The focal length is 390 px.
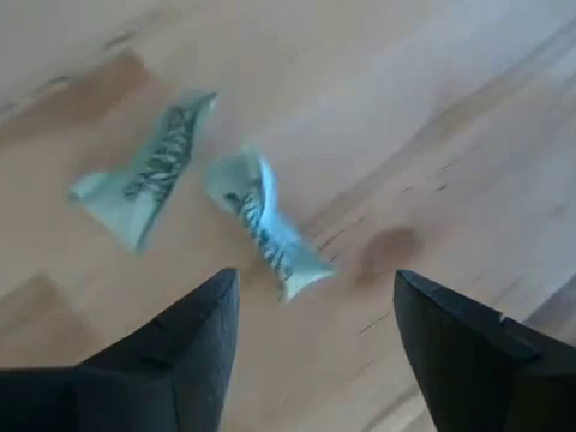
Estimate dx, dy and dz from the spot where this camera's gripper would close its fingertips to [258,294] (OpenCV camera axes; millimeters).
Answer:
(-21, 10, 35)

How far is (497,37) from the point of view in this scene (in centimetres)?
16.6

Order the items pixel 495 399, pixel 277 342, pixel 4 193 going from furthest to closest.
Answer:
pixel 277 342, pixel 4 193, pixel 495 399

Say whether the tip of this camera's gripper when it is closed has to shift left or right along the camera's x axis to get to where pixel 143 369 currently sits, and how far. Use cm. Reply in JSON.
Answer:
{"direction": "left", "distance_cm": 3.1}

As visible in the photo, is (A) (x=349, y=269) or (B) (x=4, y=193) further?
(A) (x=349, y=269)

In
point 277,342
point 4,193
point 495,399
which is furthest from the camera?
point 277,342

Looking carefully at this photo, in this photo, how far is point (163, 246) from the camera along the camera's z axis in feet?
0.443

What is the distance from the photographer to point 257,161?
0.139m

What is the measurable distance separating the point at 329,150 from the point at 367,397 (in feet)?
0.330

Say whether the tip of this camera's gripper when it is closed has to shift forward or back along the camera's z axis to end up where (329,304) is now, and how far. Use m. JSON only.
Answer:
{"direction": "forward", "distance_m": 0.042}

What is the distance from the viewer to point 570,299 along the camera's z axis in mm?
183

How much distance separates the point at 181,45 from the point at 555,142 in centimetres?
16.6

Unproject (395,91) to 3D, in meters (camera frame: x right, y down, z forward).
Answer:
(0.043, -0.050, 0.155)

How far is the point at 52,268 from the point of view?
0.418ft

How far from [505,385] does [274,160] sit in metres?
0.103

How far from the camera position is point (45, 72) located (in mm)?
123

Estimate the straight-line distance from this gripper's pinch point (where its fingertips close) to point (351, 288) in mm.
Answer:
48

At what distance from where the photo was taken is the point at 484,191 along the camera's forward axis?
0.551ft

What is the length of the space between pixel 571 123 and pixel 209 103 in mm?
164

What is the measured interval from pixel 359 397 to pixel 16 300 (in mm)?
130

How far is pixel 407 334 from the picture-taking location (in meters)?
0.096

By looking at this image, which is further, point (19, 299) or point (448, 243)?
point (448, 243)

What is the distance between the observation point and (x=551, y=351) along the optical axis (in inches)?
2.45

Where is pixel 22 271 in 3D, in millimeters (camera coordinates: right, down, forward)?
(-87, 18, 125)

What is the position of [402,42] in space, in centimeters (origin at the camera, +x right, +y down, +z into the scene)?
(4.6, -6.9, 15.5)

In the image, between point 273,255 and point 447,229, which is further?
point 447,229

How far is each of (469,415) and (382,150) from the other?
104 millimetres
